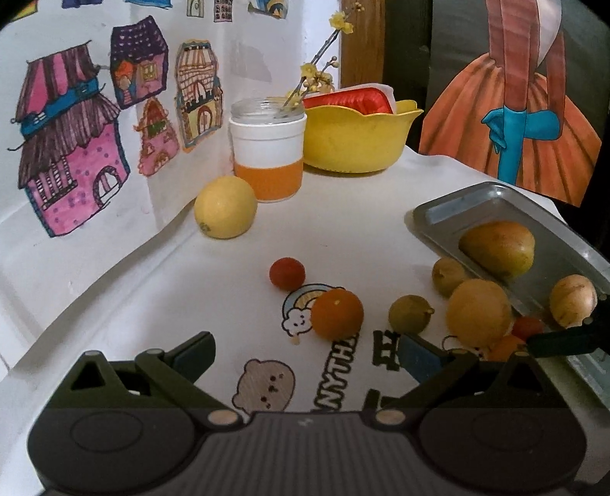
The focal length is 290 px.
How far does the camera sit from the surface at (x=400, y=466)? (Unit: centimetres) Roughly is fine. Use a full sentence.
The depth of the surface at (x=400, y=466) is 4 cm.
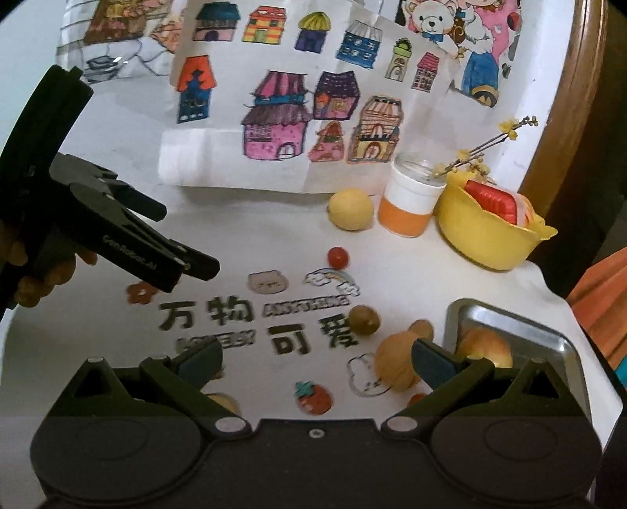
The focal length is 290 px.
How far does the camera sit from the surface at (x=182, y=114)? (Unit: centimetres) Roughly is fine. Use a full sentence.
The depth of the surface at (x=182, y=114) is 27 cm.
